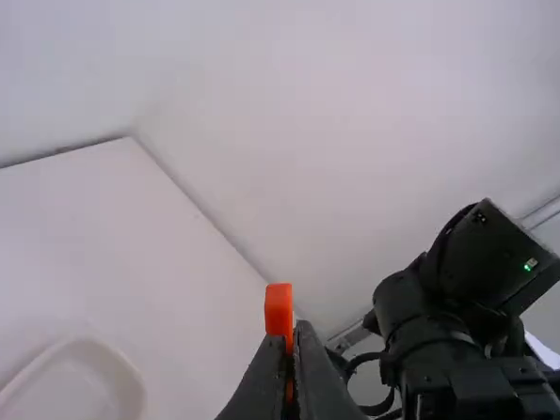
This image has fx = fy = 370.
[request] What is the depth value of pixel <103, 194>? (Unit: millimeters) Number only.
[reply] 715
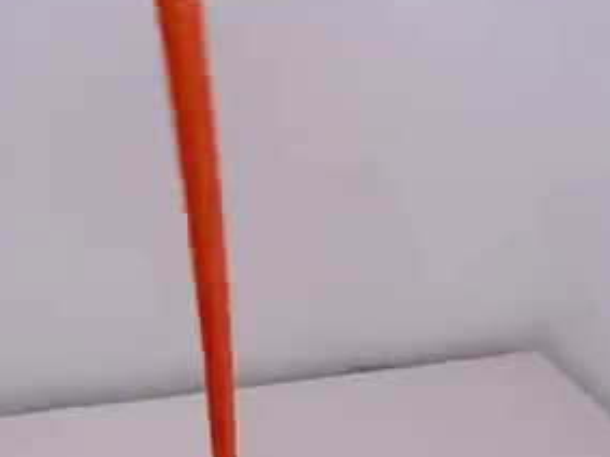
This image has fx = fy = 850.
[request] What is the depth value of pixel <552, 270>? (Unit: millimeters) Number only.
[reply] 898
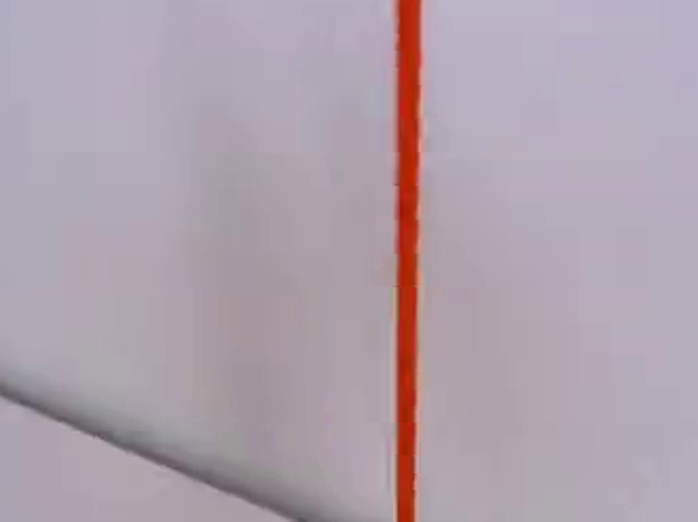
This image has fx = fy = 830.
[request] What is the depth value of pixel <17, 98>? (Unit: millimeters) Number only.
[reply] 613
